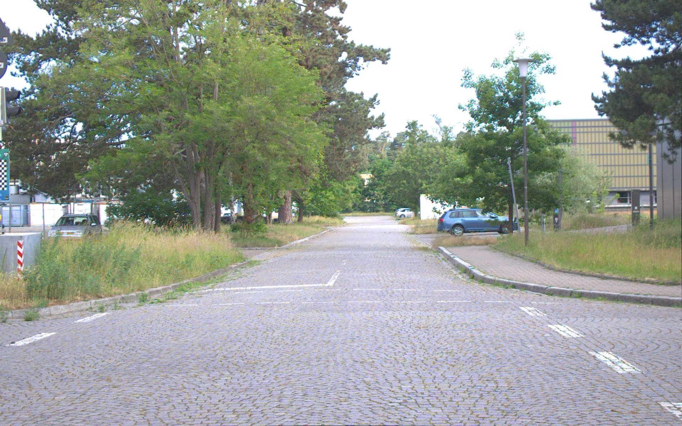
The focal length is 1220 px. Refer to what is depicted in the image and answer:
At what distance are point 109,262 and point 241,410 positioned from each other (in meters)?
13.1

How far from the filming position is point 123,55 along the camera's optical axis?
156 ft

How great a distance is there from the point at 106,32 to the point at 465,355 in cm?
3880

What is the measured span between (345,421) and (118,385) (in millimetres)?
2839

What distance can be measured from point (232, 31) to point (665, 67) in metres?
21.5

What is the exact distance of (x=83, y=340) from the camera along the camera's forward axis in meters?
14.2

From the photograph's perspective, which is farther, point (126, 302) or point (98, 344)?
point (126, 302)

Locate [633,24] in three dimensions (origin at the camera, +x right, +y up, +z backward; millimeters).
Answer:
(8447, 5250, -34855)

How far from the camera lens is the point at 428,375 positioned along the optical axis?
10.6 metres

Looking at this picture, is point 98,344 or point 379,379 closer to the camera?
point 379,379

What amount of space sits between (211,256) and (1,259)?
12254 mm

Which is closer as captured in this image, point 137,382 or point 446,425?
point 446,425

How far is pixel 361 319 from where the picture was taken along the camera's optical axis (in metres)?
16.0

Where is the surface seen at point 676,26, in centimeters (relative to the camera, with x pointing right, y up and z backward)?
(900, 482, -3245)

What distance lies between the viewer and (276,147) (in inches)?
1930

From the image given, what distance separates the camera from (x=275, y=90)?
48334 mm

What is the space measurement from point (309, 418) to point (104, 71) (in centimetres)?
3966

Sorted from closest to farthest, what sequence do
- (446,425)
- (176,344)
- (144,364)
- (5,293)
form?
1. (446,425)
2. (144,364)
3. (176,344)
4. (5,293)

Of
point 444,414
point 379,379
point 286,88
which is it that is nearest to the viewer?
point 444,414

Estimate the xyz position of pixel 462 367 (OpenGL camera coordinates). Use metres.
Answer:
(1.13, -1.44, -11.06)

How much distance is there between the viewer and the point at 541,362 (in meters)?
11.3

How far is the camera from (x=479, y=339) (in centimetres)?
1341

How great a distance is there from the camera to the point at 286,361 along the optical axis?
1185 centimetres
